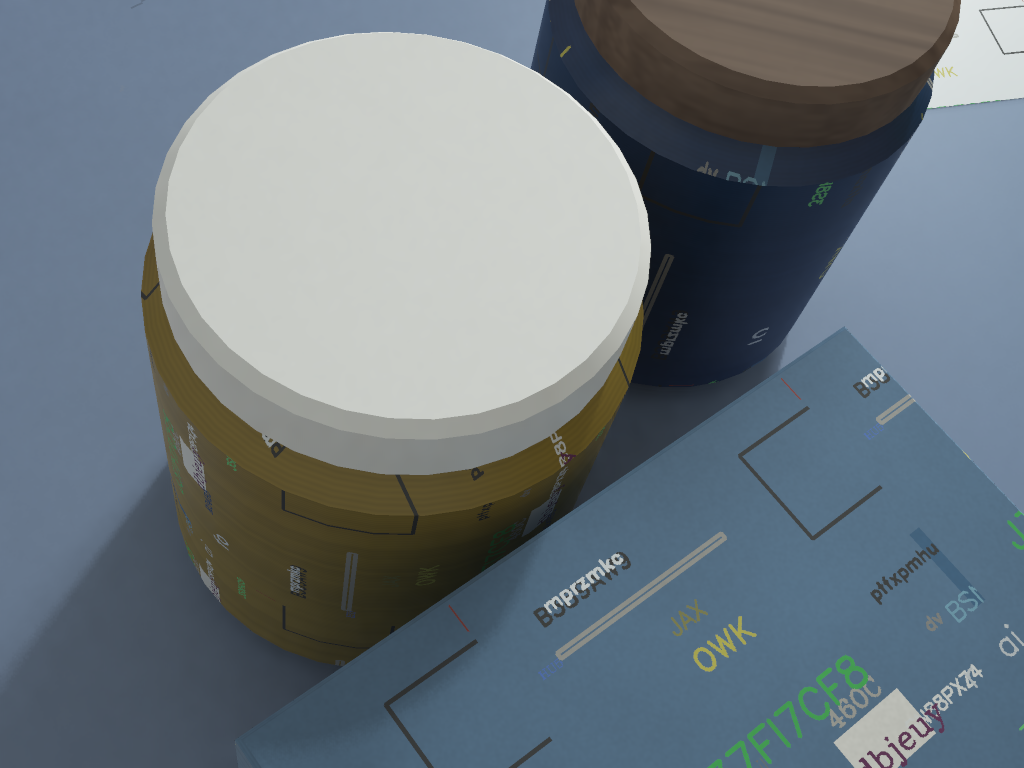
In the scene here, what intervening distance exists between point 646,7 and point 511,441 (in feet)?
0.266

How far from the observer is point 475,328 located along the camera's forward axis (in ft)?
0.601

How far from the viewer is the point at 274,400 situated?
0.575ft

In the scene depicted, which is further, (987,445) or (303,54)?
(987,445)

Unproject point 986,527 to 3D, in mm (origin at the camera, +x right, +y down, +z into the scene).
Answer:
(74, 22, 207)

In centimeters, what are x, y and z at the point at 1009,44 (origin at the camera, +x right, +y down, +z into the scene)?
(13.9, -9.5, 37.0)

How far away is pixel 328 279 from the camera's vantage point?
7.23 inches

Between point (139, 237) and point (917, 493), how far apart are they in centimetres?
18.0

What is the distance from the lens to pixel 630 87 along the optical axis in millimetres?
230

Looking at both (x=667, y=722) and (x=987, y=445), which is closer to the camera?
(x=667, y=722)

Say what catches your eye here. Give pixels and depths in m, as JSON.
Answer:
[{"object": "jar", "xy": [384, 326], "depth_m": 0.181}]

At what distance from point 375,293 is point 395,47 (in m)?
0.046

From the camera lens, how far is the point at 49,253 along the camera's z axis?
293 mm

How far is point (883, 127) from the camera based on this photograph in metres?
0.236

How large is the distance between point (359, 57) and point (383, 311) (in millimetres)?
46

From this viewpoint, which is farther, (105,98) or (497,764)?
(105,98)

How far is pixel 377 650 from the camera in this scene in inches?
7.20

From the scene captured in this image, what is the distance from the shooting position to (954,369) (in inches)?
12.35
